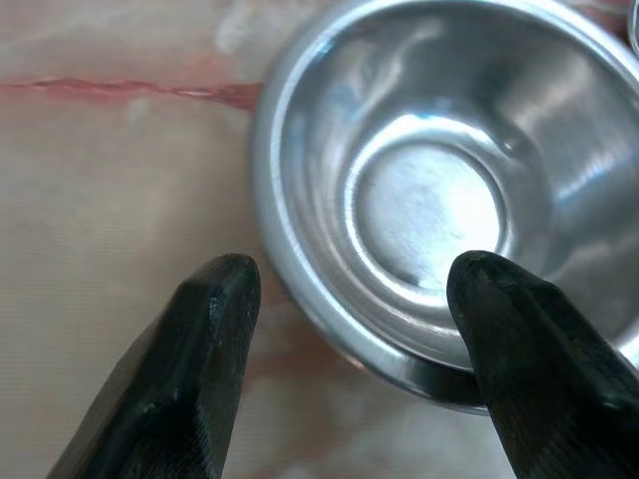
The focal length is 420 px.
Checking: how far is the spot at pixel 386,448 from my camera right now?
About 117 millimeters.
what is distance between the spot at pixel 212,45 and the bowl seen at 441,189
About 109 millimeters.
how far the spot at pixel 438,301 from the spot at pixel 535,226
About 45 millimeters.
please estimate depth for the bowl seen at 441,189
About 146 millimeters.
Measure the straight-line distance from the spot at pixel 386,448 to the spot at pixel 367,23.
About 122 millimeters.
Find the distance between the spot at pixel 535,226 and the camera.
About 144 millimeters.
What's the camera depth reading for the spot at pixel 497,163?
About 146 millimeters.
